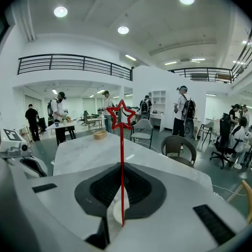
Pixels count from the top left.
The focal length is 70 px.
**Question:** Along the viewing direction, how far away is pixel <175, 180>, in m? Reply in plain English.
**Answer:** Approximately 0.30 m.

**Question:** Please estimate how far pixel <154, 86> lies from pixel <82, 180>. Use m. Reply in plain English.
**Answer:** My estimate is 4.19 m.

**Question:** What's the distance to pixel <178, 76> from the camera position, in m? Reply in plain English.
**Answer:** 2.55 m from the camera.

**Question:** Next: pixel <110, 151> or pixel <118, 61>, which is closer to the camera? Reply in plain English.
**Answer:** Pixel <110, 151> is closest.

